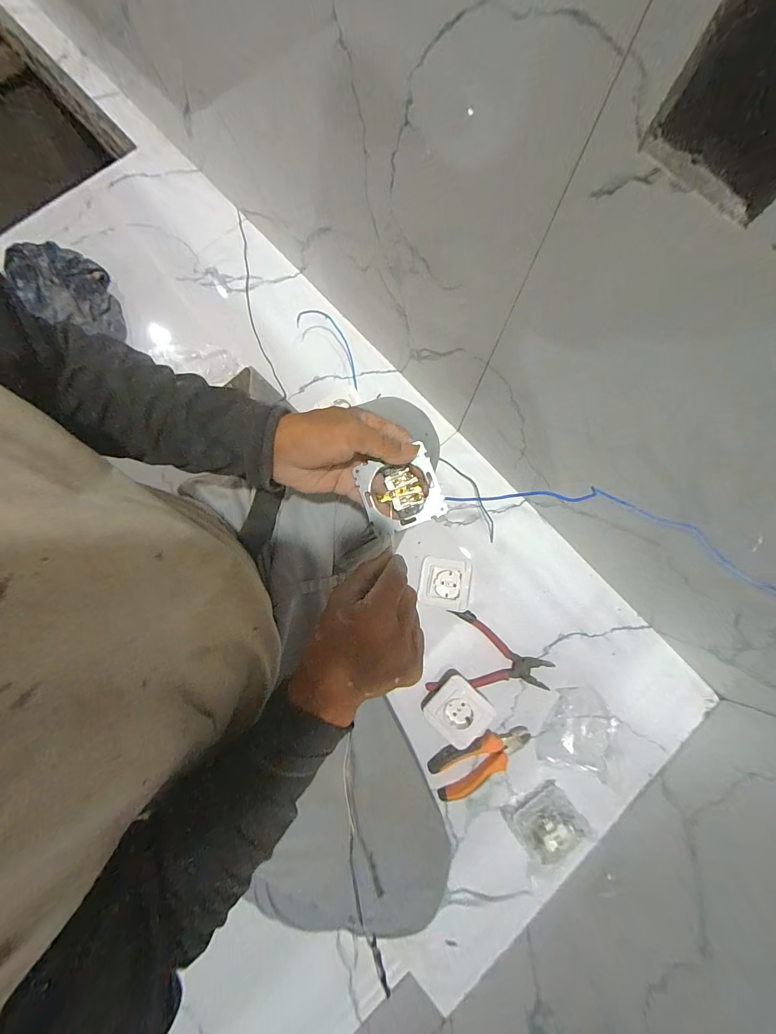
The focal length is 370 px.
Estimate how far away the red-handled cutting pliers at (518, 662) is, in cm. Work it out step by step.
Edge pixels: (425, 688), (547, 686)
Physical size across the view ≈ 18.5 cm
Size in the image = √((547 − 425)² + (688 − 686)²) = 122 px
Depth = focal length × physical size / size in the image = 370 × 18.5 / 122 = 56.1 cm
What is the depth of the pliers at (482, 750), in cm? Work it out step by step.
Edge pixels: (431, 775), (531, 736)
Physical size across the view ≈ 15.5 cm
Size in the image = √((531 − 431)² + (775 − 736)²) = 107 px
Depth = focal length × physical size / size in the image = 370 × 15.5 / 107 = 53.6 cm
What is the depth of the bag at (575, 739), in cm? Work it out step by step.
Edge pixels: (589, 688), (566, 767)
Physical size across the view ≈ 12.1 cm
Size in the image = √((589 − 566)² + (767 − 688)²) = 82 px
Depth = focal length × physical size / size in the image = 370 × 12.1 / 82 = 54.6 cm
